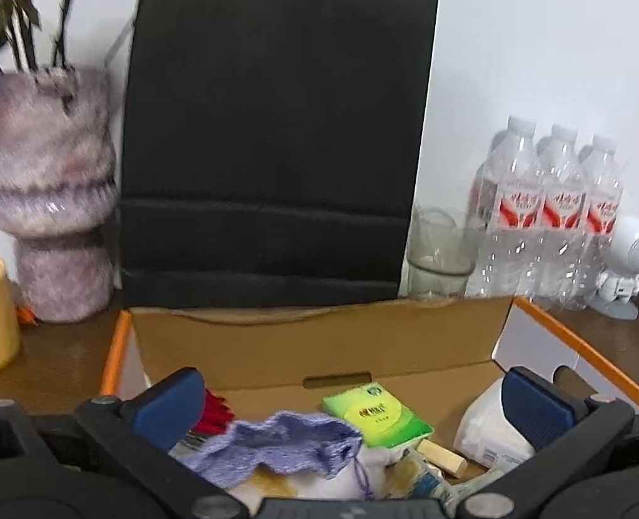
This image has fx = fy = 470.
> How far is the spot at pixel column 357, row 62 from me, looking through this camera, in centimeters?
~35.8 cm
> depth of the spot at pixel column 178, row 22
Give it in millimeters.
~336 mm
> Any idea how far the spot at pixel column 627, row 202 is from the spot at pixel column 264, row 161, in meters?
~0.511 m
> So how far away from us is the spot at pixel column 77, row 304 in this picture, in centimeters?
~41.7 cm
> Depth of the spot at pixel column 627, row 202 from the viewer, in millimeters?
~555 mm
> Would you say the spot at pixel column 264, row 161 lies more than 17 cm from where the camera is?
Yes
